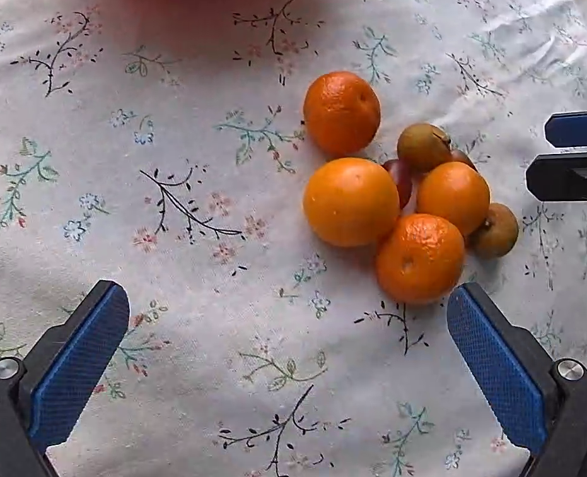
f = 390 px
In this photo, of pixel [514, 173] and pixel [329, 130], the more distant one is pixel [514, 173].
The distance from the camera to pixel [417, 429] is 17.1 cm.
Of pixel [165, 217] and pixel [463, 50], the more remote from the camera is pixel [463, 50].
